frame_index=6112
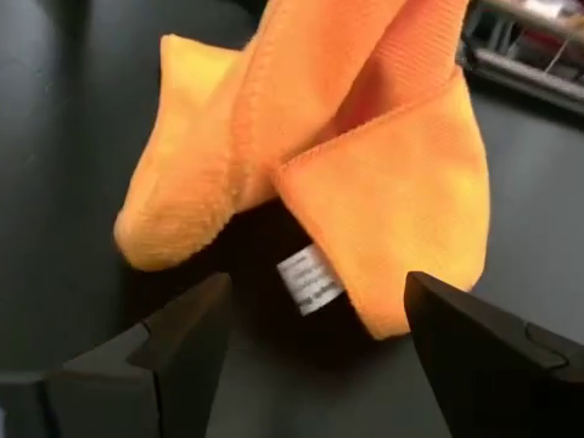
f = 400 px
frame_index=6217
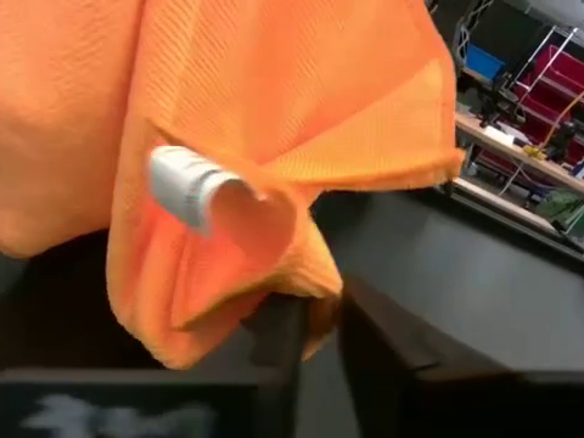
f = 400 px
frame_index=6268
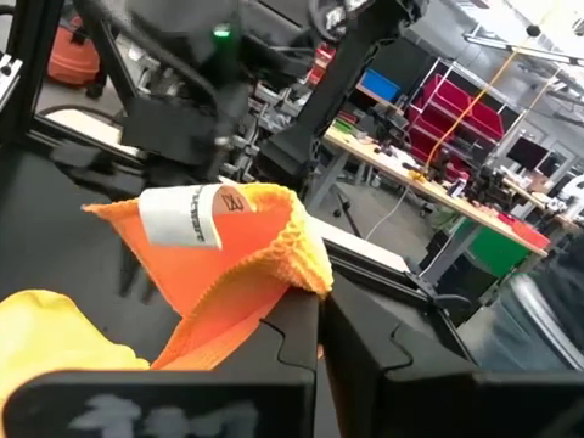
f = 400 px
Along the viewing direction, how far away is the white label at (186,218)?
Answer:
About 0.115 m
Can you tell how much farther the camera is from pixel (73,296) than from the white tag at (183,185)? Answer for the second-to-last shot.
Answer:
About 0.072 m
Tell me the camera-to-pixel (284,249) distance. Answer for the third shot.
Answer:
About 0.095 m
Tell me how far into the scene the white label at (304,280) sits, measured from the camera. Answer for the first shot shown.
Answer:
About 0.132 m
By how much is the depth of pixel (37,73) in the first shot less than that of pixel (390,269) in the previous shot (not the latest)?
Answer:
0.099 m
